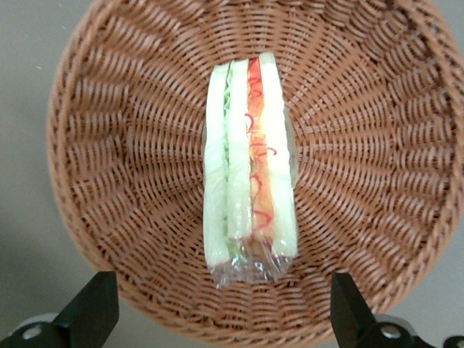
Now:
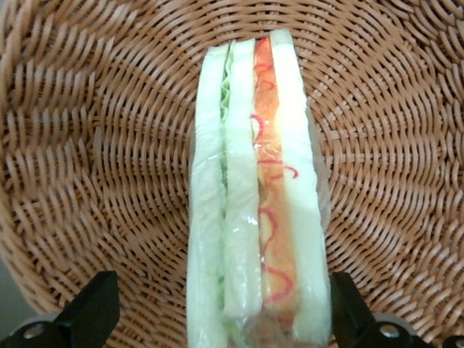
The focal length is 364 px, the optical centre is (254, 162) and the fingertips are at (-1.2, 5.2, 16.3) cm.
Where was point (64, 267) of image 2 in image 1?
[106, 231]
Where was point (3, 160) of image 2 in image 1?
[66, 149]
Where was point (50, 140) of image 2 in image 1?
[97, 136]
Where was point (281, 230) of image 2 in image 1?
[264, 187]
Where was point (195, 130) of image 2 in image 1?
[206, 125]
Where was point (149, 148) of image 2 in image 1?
[169, 141]
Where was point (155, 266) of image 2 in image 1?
[174, 234]
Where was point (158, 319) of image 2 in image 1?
[177, 274]
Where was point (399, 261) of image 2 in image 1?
[364, 228]
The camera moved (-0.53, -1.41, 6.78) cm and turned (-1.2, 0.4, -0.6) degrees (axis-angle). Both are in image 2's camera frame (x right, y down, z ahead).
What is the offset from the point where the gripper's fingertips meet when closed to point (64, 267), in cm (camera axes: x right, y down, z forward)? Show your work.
Match in image 1: (106, 231)
Lens distortion: small
With the camera's turn undone = (106, 231) rotated by (1.2, -0.4, 0.6) degrees = (103, 222)
Parallax in y = 222 - 267 = -45 px
Pixels from centre = 222 - 162 = 60 px
Depth = (focal length * move down - pixels from centre * move ahead) / parallax = (364 * (-1.41) - 60 * 6.78) / (-45) = (-513.24 - 406.8) / (-45) = -920.04 / (-45) = 20.4 cm
Right of the camera: about -10.8 cm
Down from the camera: about 5.9 cm
Offset = (right, down, depth) - fingertips = (-10.8, 5.9, 20.4) - (-1.2, 5.2, 16.3) = (-9.6, 0.7, 4.1) cm
If I closed now, would that point be between the fingertips? no
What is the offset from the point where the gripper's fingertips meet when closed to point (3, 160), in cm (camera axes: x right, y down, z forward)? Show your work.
Match in image 1: (66, 149)
Lens distortion: small
With the camera's turn undone = (66, 149) rotated by (1.2, -0.4, 0.6) degrees = (63, 139)
Parallax in x = 63 - 3 = 60 px
Pixels from centre = 63 - 254 = -191 px
Depth = (focal length * move right - pixels from centre * move ahead) / parallax = (364 * (-0.53) - (-191) * 6.78) / 60 = (-192.92 - (-1294.98)) / 60 = 1102.06 / 60 = 18.4 cm
Right of the camera = (x - centre x) * depth / focal length = (3 - 254) * 18.4 / 364 = -12.7 cm
Down from the camera = (y - centre y) * depth / focal length = (160 - 162) * 18.4 / 364 = -0.1 cm
Offset = (right, down, depth) - fingertips = (-12.7, -0.1, 18.4) - (-1.2, 5.2, 16.3) = (-11.5, -5.3, 2.1) cm
If I closed now, would that point be between the fingertips? no
